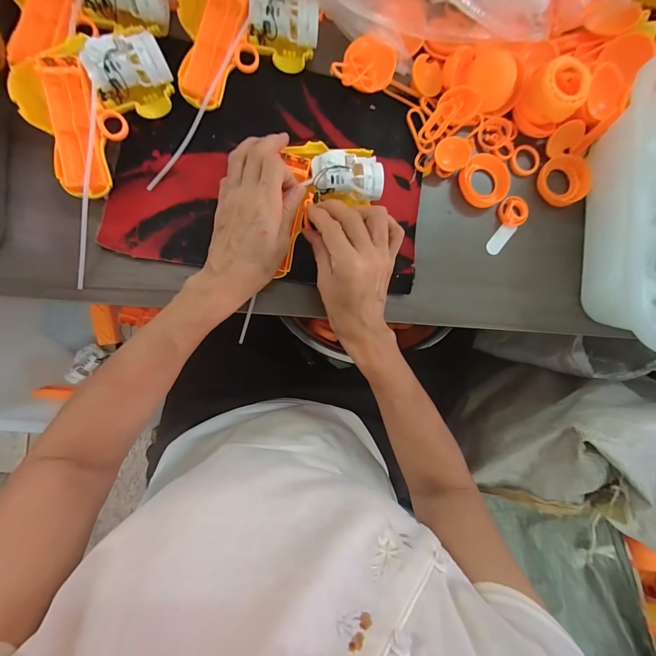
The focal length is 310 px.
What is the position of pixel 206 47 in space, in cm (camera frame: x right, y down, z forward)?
(-11.9, -27.6, 30.7)

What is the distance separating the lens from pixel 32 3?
0.933 ft

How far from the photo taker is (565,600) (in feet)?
1.438

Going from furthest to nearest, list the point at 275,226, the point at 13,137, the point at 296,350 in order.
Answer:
the point at 296,350, the point at 13,137, the point at 275,226

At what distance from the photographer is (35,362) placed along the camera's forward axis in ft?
1.828

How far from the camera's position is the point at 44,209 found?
1.057 feet

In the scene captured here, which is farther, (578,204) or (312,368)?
(312,368)

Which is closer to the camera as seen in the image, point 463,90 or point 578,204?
point 463,90

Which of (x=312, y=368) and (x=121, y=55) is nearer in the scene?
(x=121, y=55)

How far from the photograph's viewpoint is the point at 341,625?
0.163 m

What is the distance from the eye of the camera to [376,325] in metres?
0.293

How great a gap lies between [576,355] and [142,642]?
563 mm

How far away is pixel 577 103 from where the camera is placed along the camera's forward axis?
1.077 feet

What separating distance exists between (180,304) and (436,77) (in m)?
0.367

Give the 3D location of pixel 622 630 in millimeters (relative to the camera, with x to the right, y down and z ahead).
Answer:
(402, 413, 426)

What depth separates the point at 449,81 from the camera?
0.339 m

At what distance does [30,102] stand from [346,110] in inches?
11.89

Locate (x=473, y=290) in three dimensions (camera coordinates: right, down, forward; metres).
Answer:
(0.176, -0.045, 0.377)

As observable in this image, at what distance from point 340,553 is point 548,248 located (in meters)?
0.390

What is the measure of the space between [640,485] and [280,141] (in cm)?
47.9

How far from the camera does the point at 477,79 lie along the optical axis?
0.343 meters

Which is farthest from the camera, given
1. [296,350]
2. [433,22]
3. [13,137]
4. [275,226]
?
[296,350]

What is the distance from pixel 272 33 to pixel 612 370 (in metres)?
0.631
